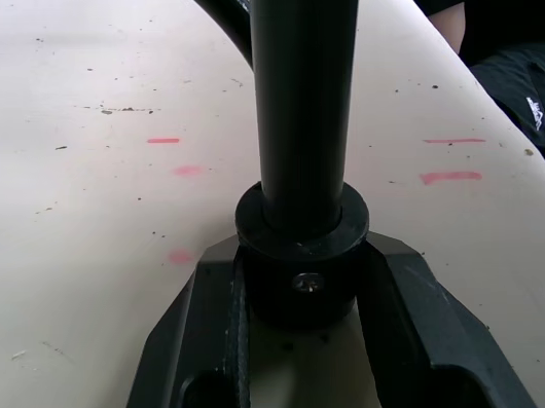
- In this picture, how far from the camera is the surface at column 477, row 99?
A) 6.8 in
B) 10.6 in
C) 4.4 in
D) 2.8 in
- A)
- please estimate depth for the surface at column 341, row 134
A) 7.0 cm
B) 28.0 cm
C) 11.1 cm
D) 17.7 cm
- A)
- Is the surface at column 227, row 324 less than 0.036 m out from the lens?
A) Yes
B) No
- B)
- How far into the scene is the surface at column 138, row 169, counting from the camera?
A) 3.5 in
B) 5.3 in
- B)
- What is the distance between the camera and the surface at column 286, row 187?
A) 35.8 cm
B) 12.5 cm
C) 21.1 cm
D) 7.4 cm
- D)
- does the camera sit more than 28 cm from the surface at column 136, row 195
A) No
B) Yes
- A)
